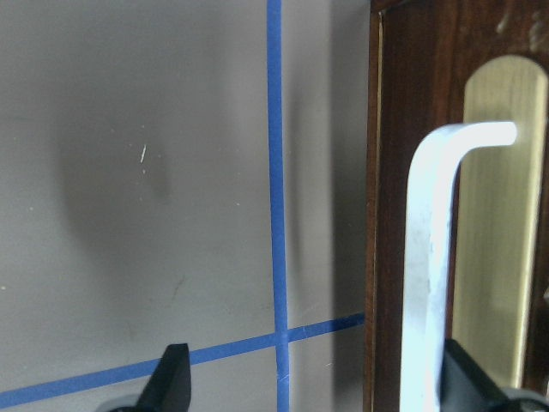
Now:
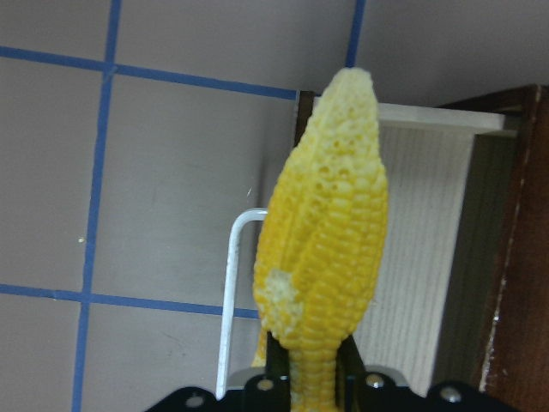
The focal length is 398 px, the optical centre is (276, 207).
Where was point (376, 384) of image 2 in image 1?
on the gripper
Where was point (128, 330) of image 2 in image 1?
out of view
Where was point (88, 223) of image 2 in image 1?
out of view
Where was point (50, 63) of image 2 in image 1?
out of view
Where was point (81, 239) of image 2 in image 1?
out of view
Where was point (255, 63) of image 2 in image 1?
out of view
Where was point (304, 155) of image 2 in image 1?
out of view
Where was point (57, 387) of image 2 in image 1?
out of view
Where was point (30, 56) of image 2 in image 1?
out of view
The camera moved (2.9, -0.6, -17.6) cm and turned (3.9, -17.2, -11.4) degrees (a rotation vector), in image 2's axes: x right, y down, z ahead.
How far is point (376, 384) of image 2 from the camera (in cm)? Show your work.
In image 1: it moves with the camera, so can't triangulate
Depth ≈ 11.0 cm
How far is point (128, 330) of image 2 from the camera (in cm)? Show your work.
In image 1: out of view, so can't triangulate
Depth ≈ 43.3 cm
